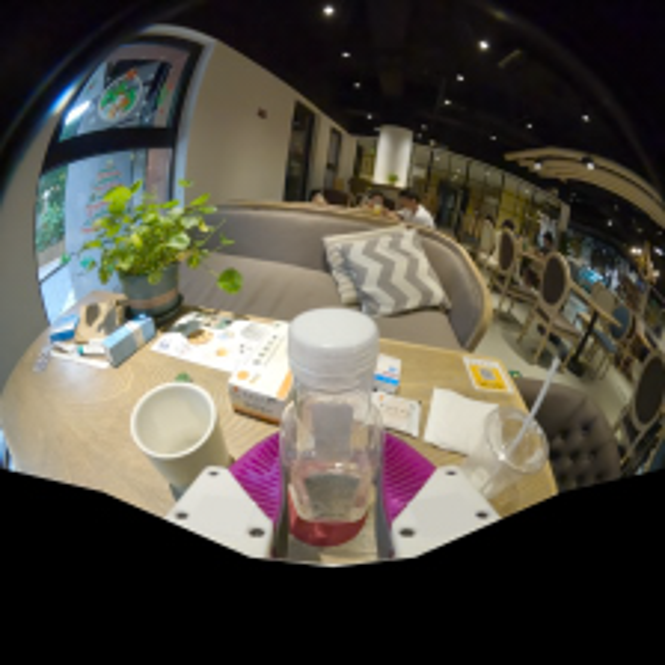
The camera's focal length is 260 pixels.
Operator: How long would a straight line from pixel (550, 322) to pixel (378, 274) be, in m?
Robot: 1.785
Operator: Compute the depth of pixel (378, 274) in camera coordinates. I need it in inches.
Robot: 43.0
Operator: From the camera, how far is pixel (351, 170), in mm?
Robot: 5016
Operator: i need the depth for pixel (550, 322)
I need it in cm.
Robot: 163.8
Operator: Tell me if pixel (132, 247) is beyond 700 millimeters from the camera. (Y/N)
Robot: N
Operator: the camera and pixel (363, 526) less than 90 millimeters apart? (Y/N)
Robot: N
